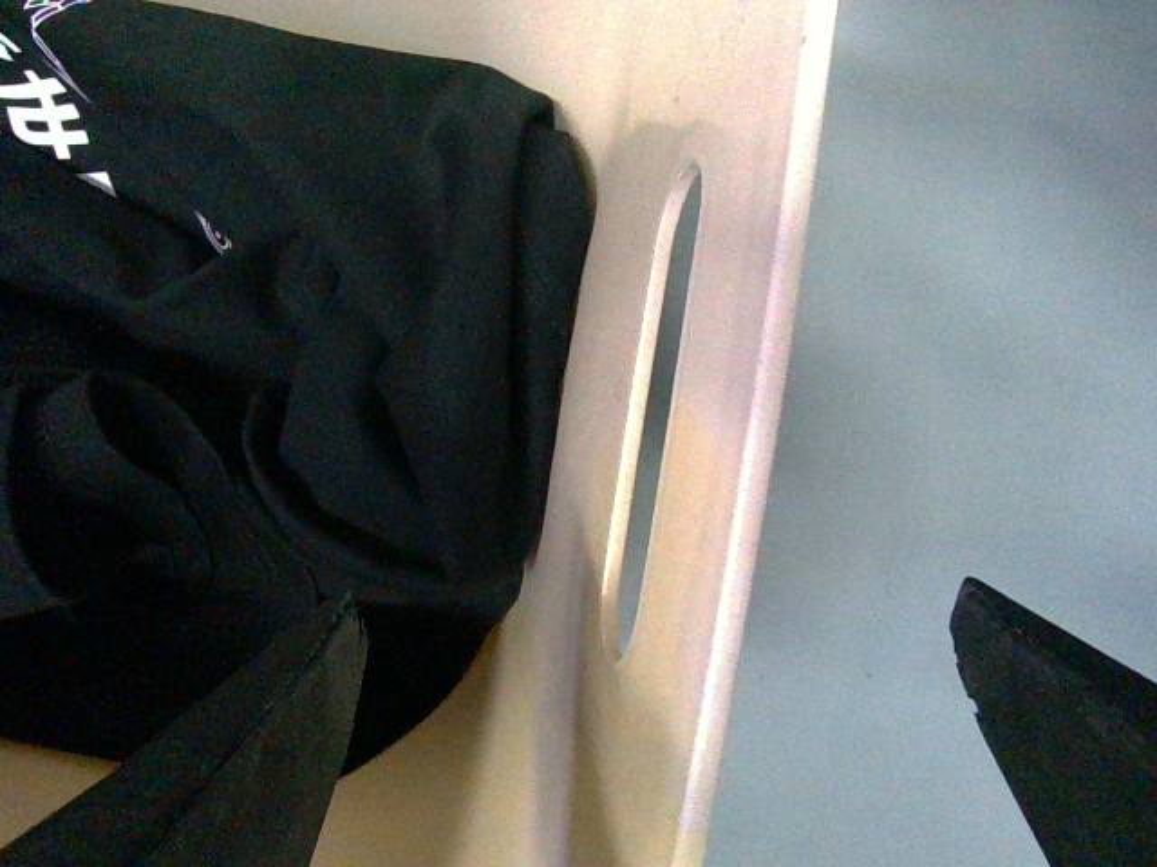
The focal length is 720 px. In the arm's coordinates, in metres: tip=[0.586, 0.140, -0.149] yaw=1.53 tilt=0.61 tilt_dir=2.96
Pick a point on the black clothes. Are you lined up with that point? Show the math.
Black clothes: at (273, 360)
Where the gripper would land if lowered straight down: (635, 603)
Gap right in the picture ≈ -0.097 m
Gap up in the picture ≈ 0.059 m
Picture right, in the arm's axes = (cos(yaw), sin(yaw)) = (cos(1.53), sin(1.53)) = (0.041, 0.999)
Picture up, in the arm's axes = (-sin(yaw), cos(yaw)) = (-0.999, 0.041)
Move = gap right * picture right + gap up * picture up = -0.097 * (0.041, 0.999) + 0.059 * (-0.999, 0.041) = (-0.063, -0.094) m
Target = tip + move = (0.586, 0.140) + (-0.063, -0.094) = (0.523, 0.046) m
Distance to move = sqrt((-0.063)^2 + (-0.094)^2) = 0.113 m
Lined up (within 0.02 m)? 0.113 >= 0.02, so no
